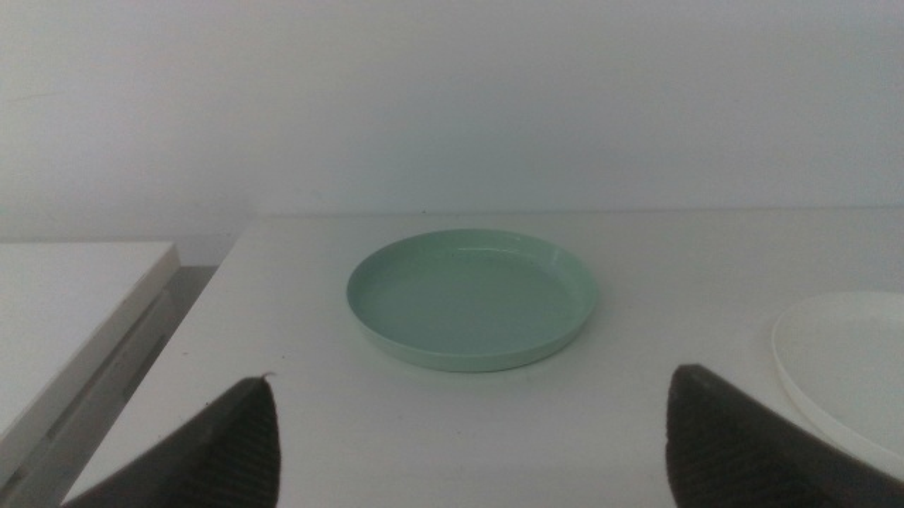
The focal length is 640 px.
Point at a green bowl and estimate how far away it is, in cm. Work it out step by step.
Position in the image: (469, 298)
Edges: (348, 300), (596, 300)
Span in pixels = 596 - 348 = 248 px
Actual span ~ 18.0 cm
Depth = focal length * actual span / span in pixels = 640 * 18.0 / 248 = 46.5 cm
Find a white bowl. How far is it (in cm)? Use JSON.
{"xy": [848, 369], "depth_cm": 40.0}
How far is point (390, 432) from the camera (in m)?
0.362
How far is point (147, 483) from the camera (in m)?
0.080
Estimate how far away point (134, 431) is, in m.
0.367
